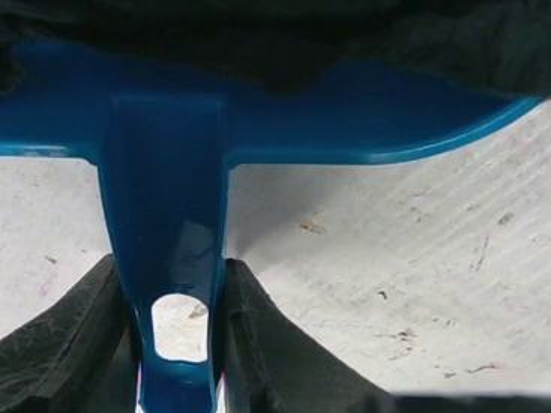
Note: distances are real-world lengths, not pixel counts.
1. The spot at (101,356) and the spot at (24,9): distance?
5.0 cm
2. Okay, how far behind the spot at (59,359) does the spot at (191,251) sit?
3.2 cm
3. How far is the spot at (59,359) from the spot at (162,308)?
4.4 cm
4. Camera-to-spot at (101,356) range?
9.2 cm
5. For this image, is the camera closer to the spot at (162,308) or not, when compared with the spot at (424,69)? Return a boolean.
false
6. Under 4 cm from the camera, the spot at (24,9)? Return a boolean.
false
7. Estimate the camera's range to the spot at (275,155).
10.0 cm
